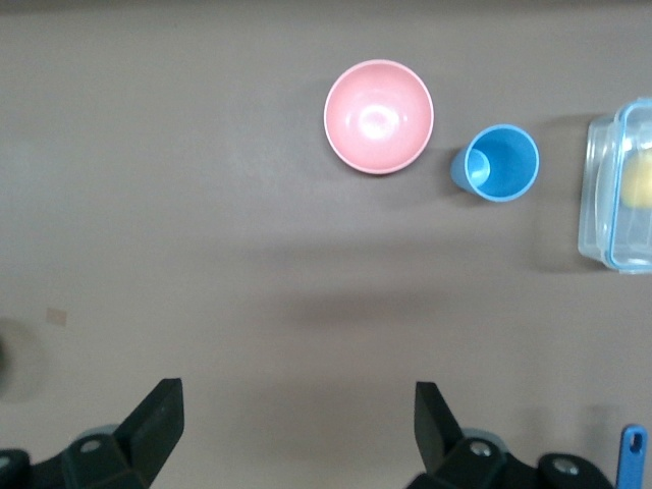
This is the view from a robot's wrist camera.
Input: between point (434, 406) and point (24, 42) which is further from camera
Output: point (24, 42)
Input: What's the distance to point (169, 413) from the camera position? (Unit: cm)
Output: around 13.7 cm
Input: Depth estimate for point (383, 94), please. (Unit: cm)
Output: around 50.8 cm
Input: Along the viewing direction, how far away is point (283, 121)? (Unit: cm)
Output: around 53.7 cm
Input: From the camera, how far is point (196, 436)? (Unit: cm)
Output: around 59.7 cm
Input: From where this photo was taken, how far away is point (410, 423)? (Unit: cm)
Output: around 58.8 cm
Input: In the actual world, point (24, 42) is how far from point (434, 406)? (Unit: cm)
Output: around 68.5 cm
